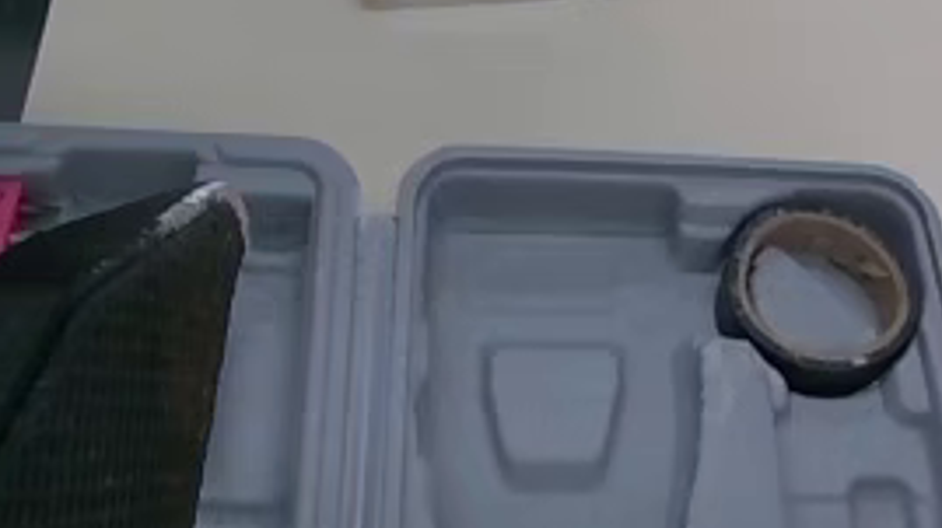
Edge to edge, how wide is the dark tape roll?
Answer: The true width of the dark tape roll is 4.2cm.
